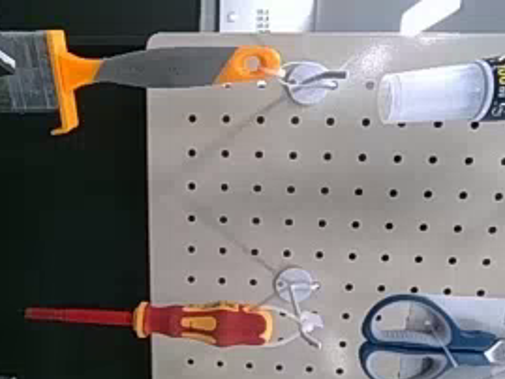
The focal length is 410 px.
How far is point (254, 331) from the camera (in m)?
0.286
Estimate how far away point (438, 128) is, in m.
0.335
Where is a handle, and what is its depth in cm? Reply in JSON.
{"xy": [224, 323], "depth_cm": 28.7}
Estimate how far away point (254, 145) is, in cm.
34.9
